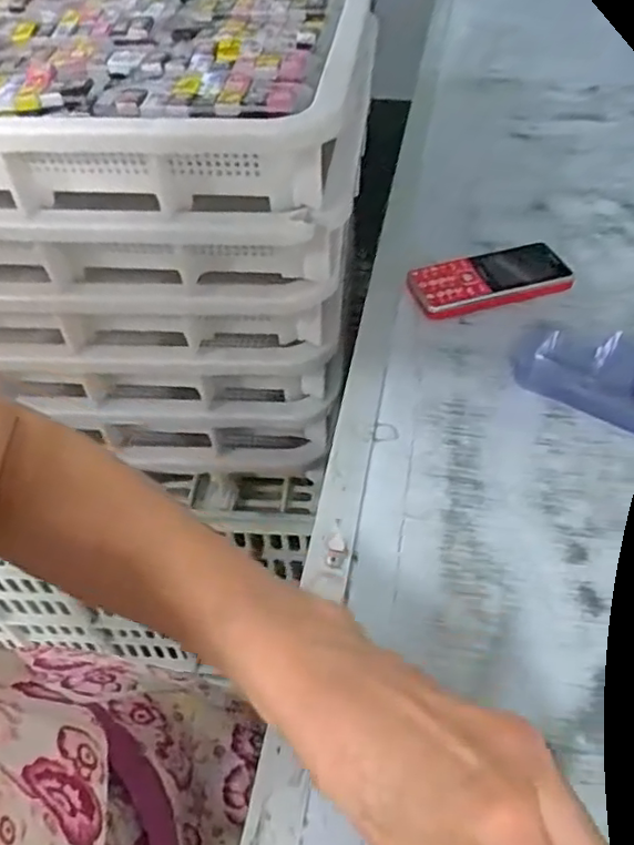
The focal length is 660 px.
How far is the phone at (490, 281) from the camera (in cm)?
51.0
